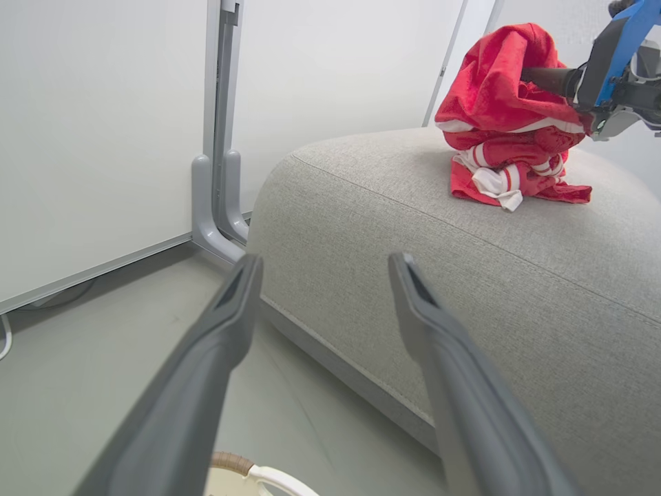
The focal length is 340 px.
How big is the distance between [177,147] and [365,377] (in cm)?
49.5

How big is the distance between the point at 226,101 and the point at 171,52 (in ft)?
0.456

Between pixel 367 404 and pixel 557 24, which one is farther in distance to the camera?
pixel 557 24

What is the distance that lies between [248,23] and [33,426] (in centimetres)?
69.8

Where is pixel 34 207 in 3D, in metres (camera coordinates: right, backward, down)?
(-0.404, -0.449, -0.056)

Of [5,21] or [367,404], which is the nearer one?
[5,21]

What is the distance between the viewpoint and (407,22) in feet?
3.342

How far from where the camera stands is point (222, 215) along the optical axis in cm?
76.0

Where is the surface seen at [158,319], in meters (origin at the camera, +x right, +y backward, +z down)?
(-0.305, -0.601, 0.128)

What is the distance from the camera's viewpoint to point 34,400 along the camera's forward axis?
44.3 centimetres

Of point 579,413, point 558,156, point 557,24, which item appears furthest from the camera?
point 557,24

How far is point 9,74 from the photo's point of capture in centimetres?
36.5

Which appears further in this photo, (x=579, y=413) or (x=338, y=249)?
(x=338, y=249)

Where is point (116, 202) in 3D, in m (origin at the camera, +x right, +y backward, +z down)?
(-0.349, -0.544, -0.075)

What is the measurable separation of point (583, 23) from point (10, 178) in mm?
1500

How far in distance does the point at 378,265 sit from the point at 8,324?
0.598m

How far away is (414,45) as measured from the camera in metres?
1.112

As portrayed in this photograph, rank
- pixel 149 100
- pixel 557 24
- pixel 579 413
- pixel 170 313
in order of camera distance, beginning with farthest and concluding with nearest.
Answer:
pixel 557 24, pixel 170 313, pixel 149 100, pixel 579 413

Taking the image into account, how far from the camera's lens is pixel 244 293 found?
8.8 centimetres

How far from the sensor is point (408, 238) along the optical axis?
0.354 metres

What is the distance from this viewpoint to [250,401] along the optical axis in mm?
507

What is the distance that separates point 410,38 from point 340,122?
16.14 inches

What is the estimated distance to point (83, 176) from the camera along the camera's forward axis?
0.484m
